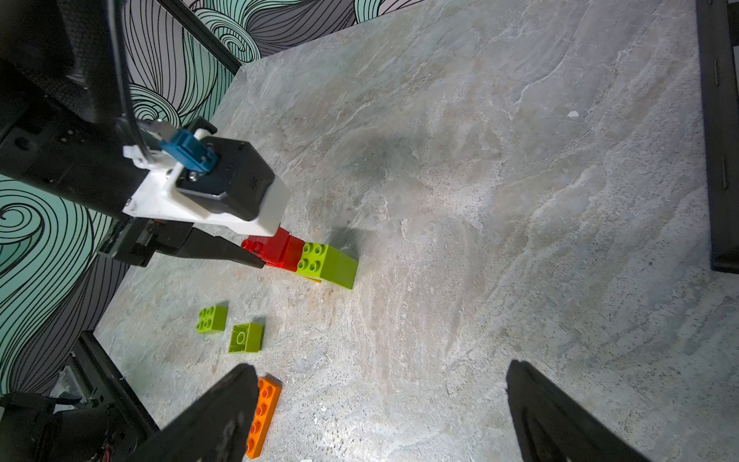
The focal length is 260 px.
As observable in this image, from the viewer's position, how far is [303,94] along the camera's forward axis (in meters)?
0.48

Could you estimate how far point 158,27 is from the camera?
2.068 feet

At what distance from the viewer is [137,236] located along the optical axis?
0.17 m

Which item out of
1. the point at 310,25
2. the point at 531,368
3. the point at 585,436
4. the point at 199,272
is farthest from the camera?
the point at 310,25

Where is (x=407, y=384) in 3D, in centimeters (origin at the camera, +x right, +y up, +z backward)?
(2.8, -12.8, -23.0)

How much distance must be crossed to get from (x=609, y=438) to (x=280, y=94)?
59.6 cm

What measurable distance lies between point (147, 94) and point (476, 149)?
0.78 metres

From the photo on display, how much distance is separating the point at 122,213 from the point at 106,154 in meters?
0.04

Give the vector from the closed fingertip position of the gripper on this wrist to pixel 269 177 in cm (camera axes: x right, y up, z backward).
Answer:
(-6.5, 7.9, -6.0)

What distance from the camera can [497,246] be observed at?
23.5cm

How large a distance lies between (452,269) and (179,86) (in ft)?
2.71

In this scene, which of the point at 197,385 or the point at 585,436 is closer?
the point at 585,436

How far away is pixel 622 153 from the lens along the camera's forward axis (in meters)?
0.21

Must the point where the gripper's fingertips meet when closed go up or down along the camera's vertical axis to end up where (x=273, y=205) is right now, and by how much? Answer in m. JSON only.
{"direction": "up", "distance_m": 0.064}

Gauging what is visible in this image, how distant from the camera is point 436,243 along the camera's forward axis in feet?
0.86

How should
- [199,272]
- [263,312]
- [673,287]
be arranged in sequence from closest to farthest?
[673,287] < [263,312] < [199,272]

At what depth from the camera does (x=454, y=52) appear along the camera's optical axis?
34.1 centimetres

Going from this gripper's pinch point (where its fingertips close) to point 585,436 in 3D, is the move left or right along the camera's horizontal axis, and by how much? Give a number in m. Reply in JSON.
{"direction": "right", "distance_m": 0.050}

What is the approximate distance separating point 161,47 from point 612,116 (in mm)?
907

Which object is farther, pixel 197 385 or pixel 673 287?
pixel 197 385

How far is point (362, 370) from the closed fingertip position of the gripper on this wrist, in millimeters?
176

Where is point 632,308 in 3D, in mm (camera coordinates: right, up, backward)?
(178, -52, -180)

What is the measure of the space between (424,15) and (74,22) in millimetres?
408

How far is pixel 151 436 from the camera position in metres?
0.35

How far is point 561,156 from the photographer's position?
23.5 centimetres

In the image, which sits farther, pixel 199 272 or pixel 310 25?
pixel 310 25

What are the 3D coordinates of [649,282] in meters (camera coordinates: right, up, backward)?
(0.191, -0.035, -0.181)
